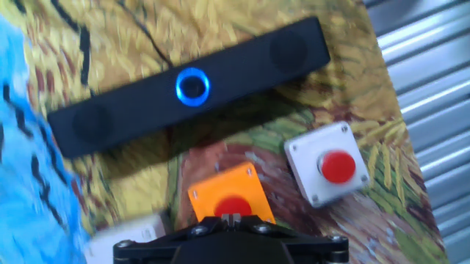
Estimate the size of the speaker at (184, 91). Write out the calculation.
Actual size ~ 31.5 cm
Endpoints: (56, 139), (324, 39)
Size in the image = sqrt((324 - 56)**2 + (139 - 39)**2) = 286 px
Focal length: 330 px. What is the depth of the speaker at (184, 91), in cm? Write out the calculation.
Distance from the camera = focal length * actual size / size in the image = 330 * 31.5 / 286 = 36.3 cm
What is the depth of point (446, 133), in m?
0.440
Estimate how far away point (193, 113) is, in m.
0.368
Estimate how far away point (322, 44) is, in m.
0.374
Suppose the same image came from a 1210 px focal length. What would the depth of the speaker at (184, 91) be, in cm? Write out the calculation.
Distance from the camera = focal length * actual size / size in the image = 1210 * 31.5 / 286 = 133.3 cm
